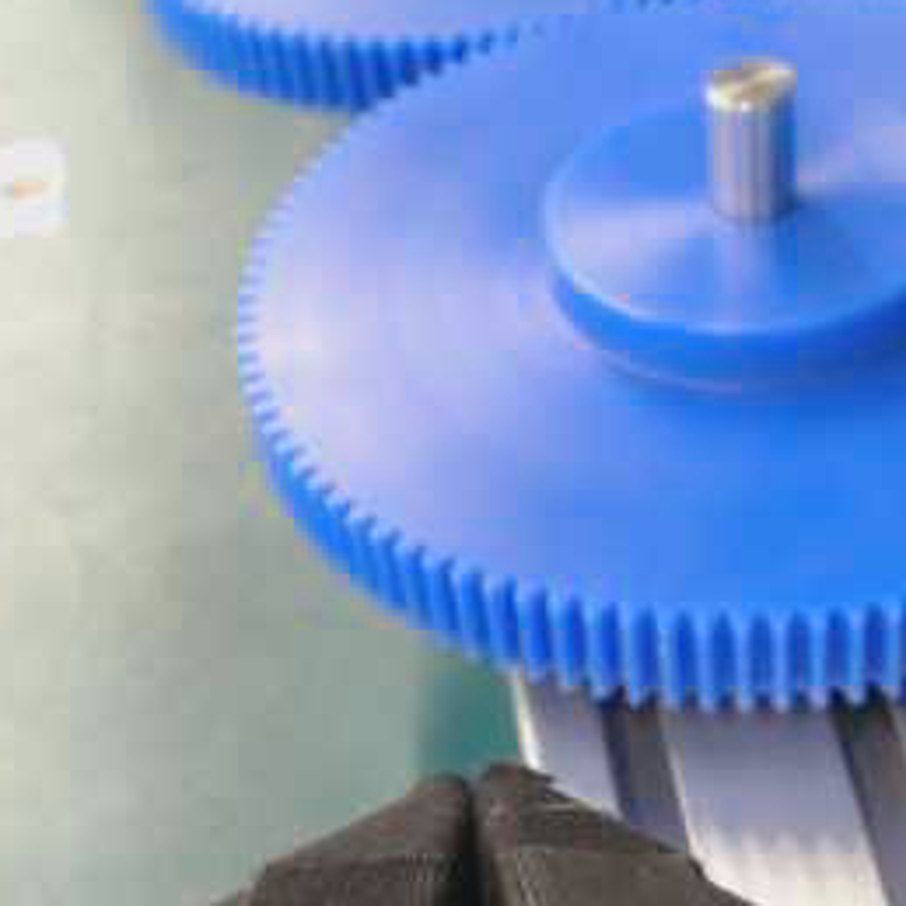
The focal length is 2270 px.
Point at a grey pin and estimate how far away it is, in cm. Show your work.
Position in the image: (750, 138)
Opposite edges: (750, 61), (750, 225)
Apparent span = 225 − 61 = 164 px
True span ≈ 2.2 cm
Depth = focal length × true span ÷ apparent span = 2270 × 2.2 ÷ 164 = 30.5 cm
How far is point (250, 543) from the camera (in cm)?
37.7
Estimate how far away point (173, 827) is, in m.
0.336
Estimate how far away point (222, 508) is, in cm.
38.4
